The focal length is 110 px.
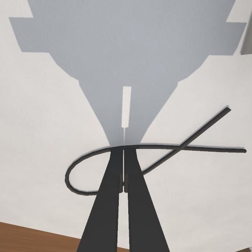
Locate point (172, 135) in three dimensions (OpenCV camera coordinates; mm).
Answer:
(38, 8, 91)

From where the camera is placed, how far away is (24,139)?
0.090m

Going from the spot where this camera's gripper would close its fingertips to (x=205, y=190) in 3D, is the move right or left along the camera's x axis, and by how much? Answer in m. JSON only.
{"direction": "right", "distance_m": 0.093}

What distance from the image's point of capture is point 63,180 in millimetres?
114

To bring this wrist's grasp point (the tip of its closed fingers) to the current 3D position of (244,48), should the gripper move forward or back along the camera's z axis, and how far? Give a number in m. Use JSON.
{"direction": "back", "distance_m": 0.031}

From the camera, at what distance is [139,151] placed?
98mm

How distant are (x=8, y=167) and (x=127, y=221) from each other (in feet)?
0.513

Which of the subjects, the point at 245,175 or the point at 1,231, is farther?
the point at 1,231

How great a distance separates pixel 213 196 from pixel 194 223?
6.7 cm

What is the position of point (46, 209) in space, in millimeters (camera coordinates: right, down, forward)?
(-100, 105, 140)

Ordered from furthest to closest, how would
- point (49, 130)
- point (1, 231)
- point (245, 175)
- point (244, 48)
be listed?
point (1, 231) → point (245, 175) → point (49, 130) → point (244, 48)

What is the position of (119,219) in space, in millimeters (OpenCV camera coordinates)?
(-10, 129, 154)

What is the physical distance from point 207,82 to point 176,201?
13.8 centimetres

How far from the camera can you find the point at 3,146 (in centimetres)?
9.3

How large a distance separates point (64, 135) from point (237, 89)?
0.422 ft

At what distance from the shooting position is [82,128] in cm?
8.6

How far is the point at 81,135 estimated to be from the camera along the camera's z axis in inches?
3.50

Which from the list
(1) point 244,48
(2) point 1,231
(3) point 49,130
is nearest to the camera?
(1) point 244,48

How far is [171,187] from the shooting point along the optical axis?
0.403ft

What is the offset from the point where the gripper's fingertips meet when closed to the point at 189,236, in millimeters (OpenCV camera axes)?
(108, 160, 94)

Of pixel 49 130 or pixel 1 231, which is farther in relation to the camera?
pixel 1 231

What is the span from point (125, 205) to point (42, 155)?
0.111 meters

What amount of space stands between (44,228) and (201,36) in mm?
277

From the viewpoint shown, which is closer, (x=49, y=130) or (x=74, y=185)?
(x=49, y=130)

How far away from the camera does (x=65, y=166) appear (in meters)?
0.105

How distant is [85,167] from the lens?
106mm

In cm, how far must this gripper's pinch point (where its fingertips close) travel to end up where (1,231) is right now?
23.8
